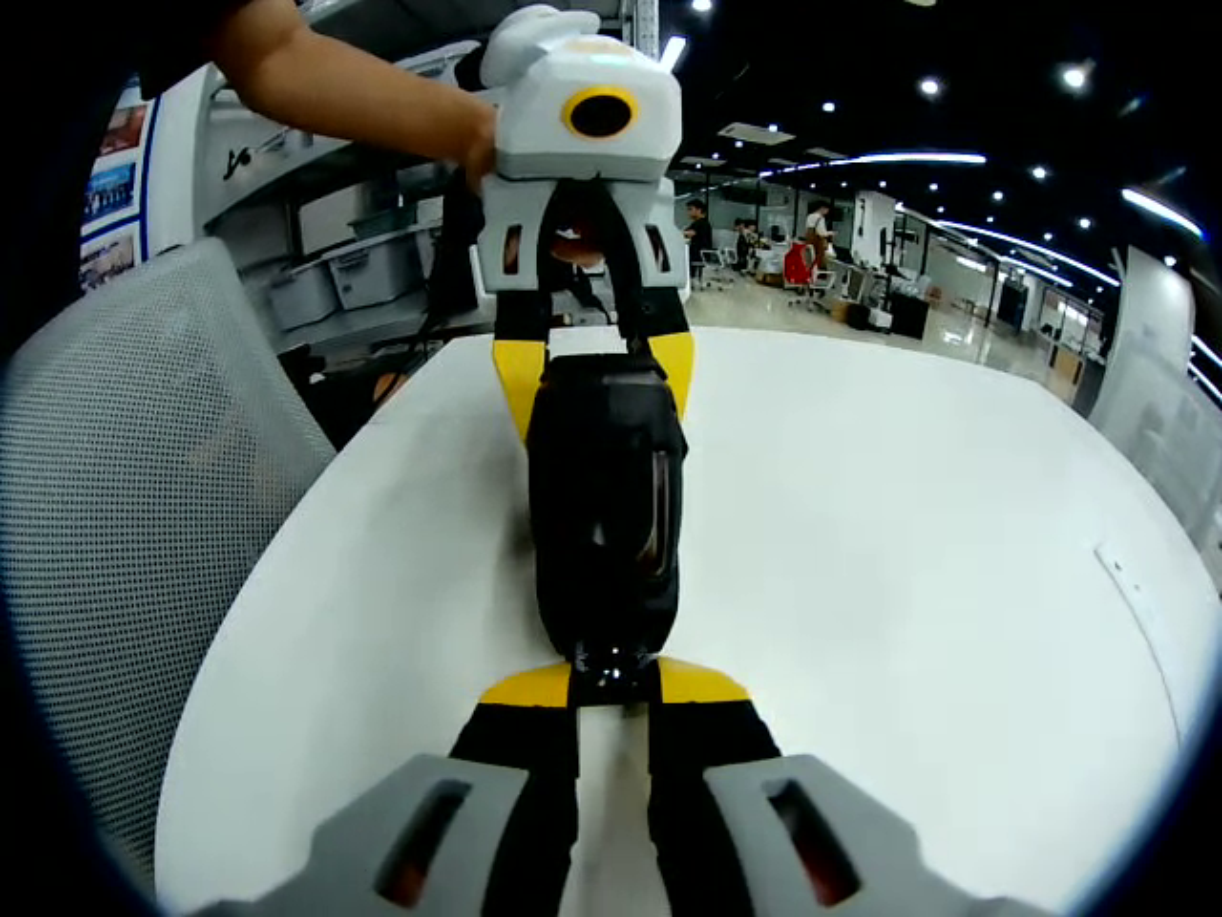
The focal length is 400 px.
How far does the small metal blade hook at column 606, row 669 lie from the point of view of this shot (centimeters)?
Approximately 10.9 centimeters.

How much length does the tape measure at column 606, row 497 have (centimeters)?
Best guess, 8.8 centimeters.

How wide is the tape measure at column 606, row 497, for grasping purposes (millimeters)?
About 44 millimeters across.

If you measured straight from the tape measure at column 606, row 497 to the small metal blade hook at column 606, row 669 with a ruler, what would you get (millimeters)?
I get 51 millimeters.

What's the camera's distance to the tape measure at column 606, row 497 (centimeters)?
It's roughly 10.7 centimeters from the lens.

